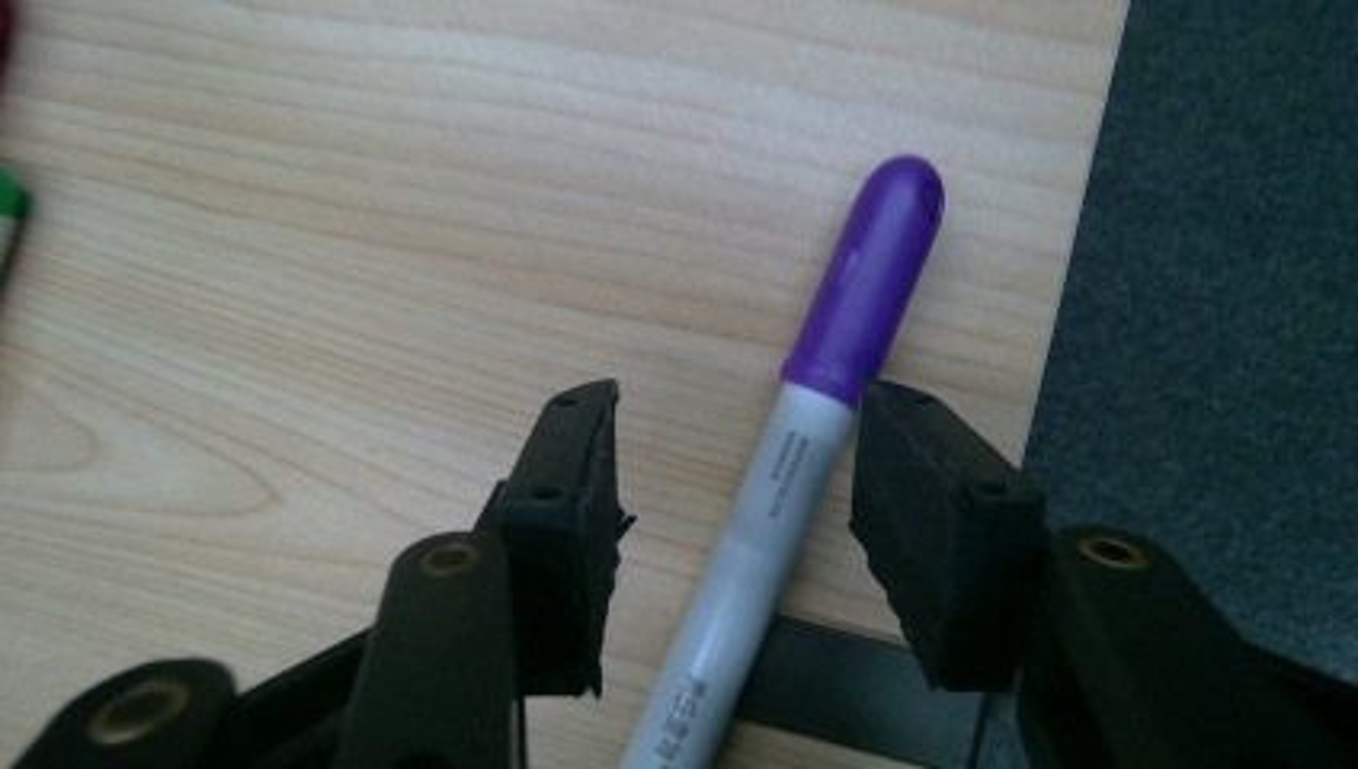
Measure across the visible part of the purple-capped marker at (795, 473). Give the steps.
Actual size: about 1.4 cm
Endpoints: (755, 456), (825, 486)
Size in the image = sqrt((825 - 755)^2 + (486 - 456)^2) = 76 px
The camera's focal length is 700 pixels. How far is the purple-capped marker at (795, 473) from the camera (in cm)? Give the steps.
Distance = focal length * actual size / size in the image = 700 * 1.4 / 76 = 12.9 cm
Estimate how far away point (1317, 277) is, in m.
0.761
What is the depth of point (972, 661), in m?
0.074
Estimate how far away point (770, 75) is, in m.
0.144
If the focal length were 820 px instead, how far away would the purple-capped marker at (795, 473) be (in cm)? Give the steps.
Distance = focal length * actual size / size in the image = 820 * 1.4 / 76 = 15.1 cm
